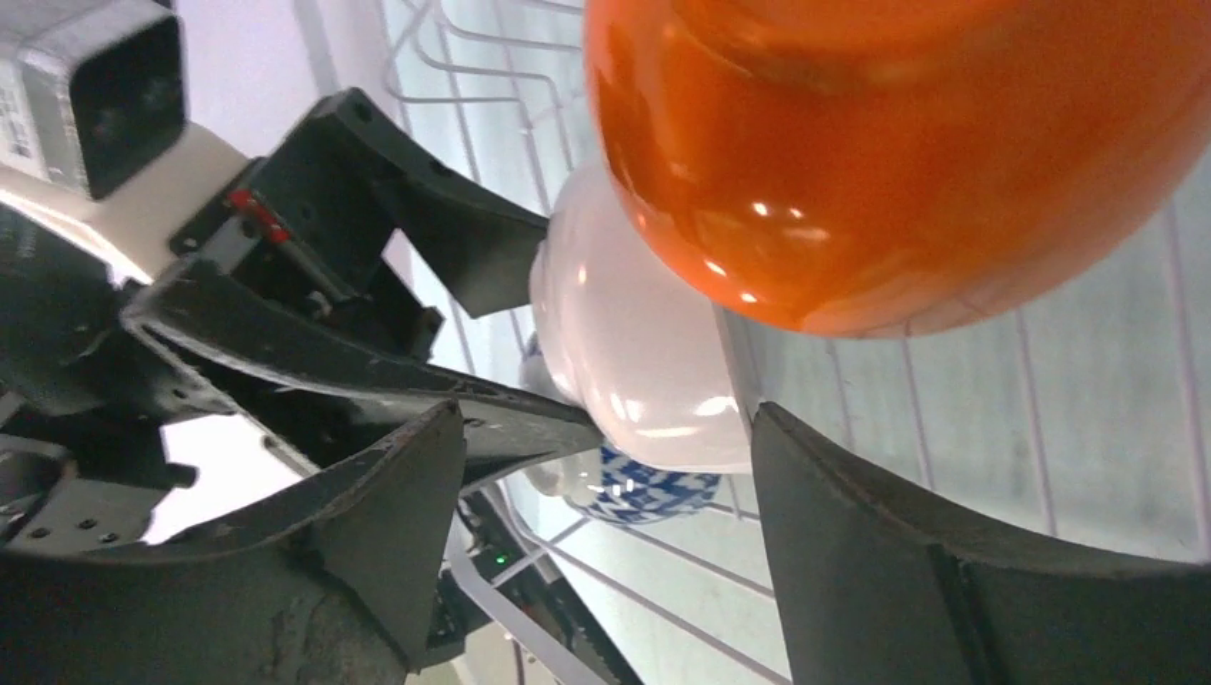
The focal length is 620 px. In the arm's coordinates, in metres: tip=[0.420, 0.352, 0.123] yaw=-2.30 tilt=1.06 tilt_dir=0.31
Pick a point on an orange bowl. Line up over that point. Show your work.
Orange bowl: pixel (886, 157)
Where the gripper would land: (648, 397)
Error right in the image ≈ 0.050 m
Error up in the image ≈ 0.065 m
Image right, in the arm's axes = (cos(yaw), sin(yaw)) = (cos(-2.30), sin(-2.30)) = (-0.666, -0.746)
Image up, in the arm's axes = (-sin(yaw), cos(yaw)) = (0.746, -0.666)
Move = error right × image right + error up × image up = 0.050 × (-0.666, -0.746) + 0.065 × (0.746, -0.666) = (0.015, -0.081) m
New position = tip + move = (0.420, 0.352) + (0.015, -0.081) = (0.435, 0.271) m
Distance to move = √(0.015² + (-0.081)²) = 0.082 m
Lined up before the move (within 0.02 m)? 0.082 ≥ 0.02, so no
